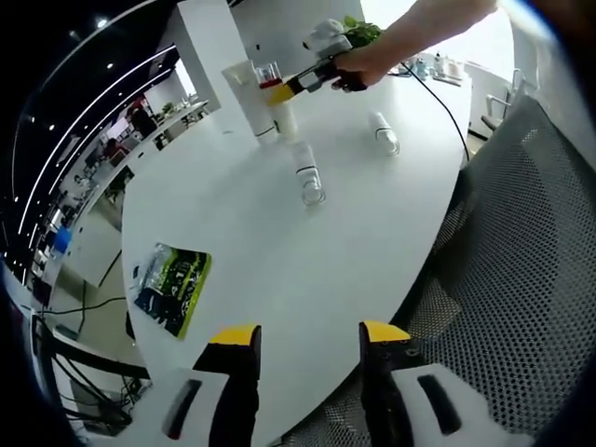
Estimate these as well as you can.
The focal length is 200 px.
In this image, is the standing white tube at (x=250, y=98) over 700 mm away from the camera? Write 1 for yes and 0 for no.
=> 0
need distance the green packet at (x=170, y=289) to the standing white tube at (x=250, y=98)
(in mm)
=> 334
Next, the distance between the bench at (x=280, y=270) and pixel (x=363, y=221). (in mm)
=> 102
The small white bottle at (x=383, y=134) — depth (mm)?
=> 263
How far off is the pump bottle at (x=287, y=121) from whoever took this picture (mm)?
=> 336
